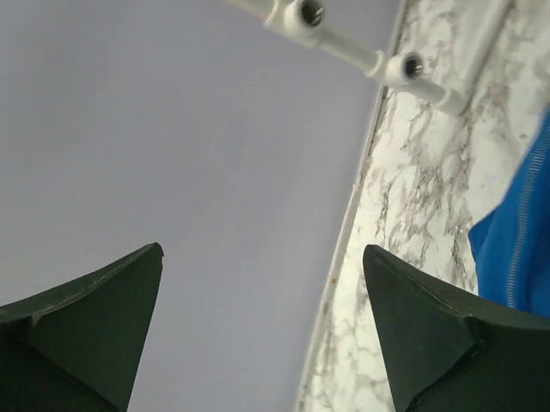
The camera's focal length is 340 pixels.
Is the zipper positioned less than 40 cm from the arm's fingertips? True or false?
True

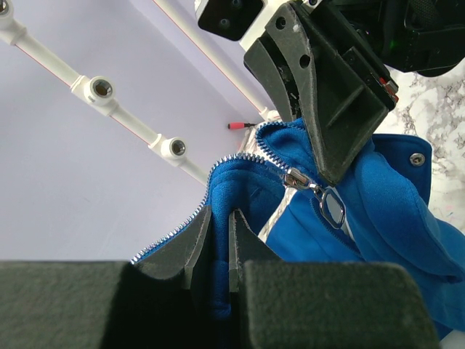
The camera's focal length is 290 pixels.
Is the zipper teeth at x=254, y=158 positioned less than 5 cm from the arm's fingertips? True or false?
True

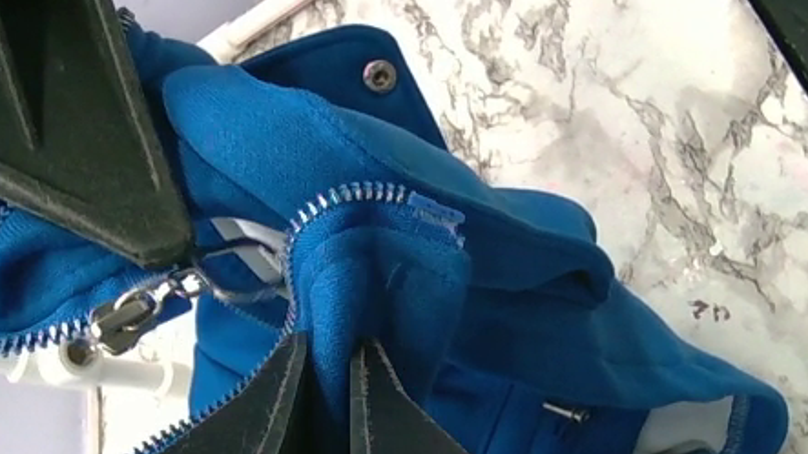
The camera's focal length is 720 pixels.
Is the zipper teeth at x=362, y=192 positioned less than 2.3 cm from the arm's fingertips? True or false?
False

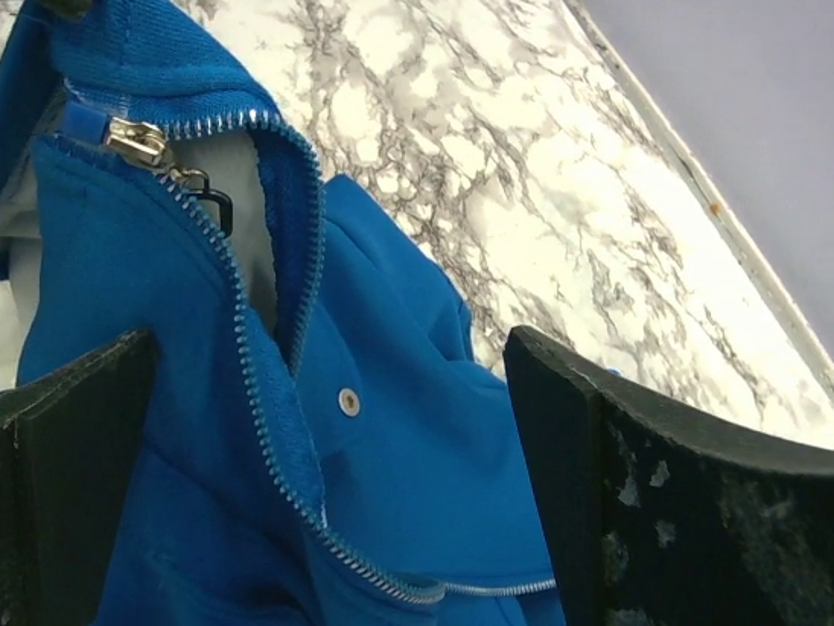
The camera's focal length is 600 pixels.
Is the silver zipper slider at x=139, y=142 positioned less than 3 cm from the arm's fingertips? True or false?
False

